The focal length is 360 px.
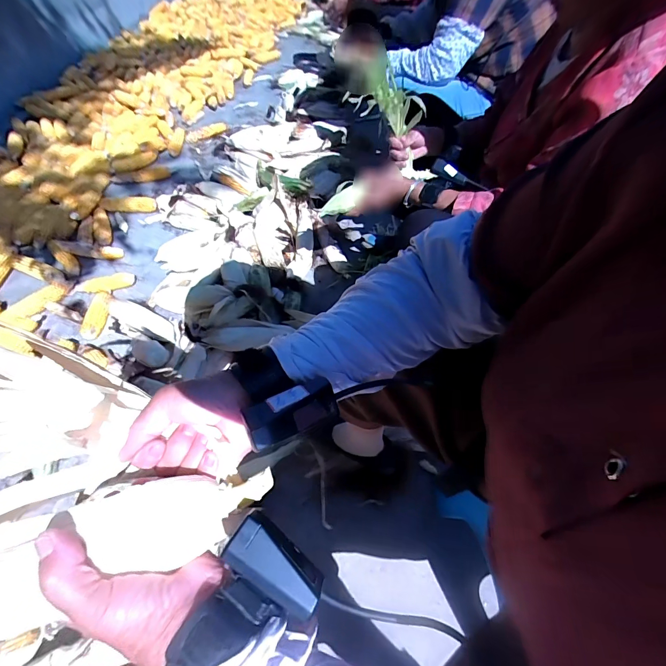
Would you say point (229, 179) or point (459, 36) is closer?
point (459, 36)

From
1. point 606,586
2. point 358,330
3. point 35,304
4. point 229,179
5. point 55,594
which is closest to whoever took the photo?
point 606,586

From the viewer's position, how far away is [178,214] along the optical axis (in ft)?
3.993

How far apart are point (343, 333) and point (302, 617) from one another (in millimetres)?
199

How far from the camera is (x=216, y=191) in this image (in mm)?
1225

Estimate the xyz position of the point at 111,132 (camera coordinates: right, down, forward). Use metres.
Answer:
(-0.956, -0.864, 1.551)

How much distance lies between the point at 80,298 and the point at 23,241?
350 millimetres

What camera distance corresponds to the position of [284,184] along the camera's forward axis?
1.146m

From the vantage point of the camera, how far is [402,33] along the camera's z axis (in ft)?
3.644

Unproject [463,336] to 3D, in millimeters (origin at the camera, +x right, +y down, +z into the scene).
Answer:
(127, 3, 348)

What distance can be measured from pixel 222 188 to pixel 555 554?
1304 millimetres

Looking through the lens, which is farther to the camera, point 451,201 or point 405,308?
point 451,201

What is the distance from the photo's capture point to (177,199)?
48.92 inches

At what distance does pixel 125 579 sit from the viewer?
0.720 feet

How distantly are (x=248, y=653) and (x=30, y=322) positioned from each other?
3.549 feet

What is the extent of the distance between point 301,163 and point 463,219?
123.2 centimetres

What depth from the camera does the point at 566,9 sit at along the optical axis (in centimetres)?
55.1

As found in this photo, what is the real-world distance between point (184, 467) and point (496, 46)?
133.0cm

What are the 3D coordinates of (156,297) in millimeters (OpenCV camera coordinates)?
(-467, -94, 949)

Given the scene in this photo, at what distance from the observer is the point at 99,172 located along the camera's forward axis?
1403mm

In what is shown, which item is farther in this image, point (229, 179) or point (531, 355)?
point (229, 179)

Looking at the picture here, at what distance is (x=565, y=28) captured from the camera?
1.934 ft

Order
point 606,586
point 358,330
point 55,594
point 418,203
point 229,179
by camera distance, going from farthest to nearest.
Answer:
point 229,179 → point 418,203 → point 358,330 → point 55,594 → point 606,586
